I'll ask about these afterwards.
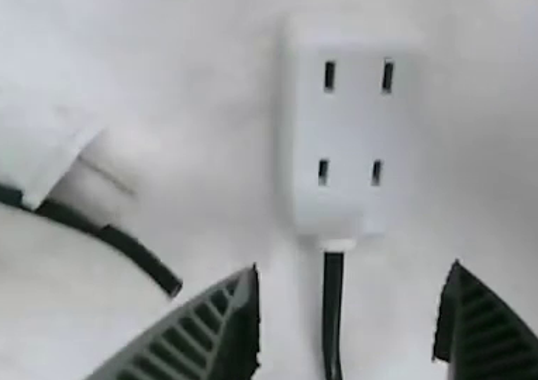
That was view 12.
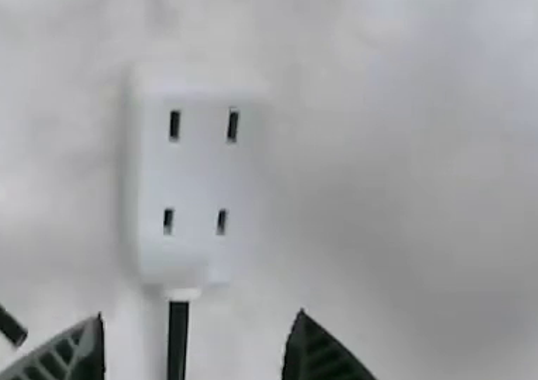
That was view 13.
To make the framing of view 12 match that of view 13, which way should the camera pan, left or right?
right
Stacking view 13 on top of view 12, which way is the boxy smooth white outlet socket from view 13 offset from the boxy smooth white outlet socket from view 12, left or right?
left
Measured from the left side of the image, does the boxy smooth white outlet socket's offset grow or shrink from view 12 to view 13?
shrink
